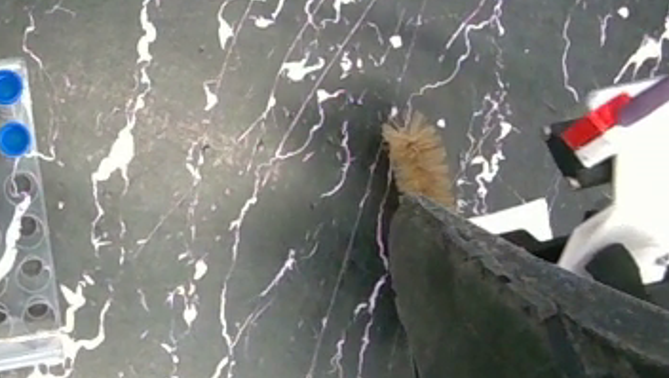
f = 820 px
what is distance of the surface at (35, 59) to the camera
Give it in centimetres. The surface at (35, 59) sits about 36.5 cm away.
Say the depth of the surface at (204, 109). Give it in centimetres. The depth is 39.7 cm.
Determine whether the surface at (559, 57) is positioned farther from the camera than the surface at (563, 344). yes
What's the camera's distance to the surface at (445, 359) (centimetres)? Looks like 13.0 cm.
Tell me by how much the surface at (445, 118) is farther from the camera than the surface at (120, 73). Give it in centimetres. The surface at (445, 118) is farther by 6.5 cm.
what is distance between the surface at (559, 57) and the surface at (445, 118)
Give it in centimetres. Close to 7.5 cm.
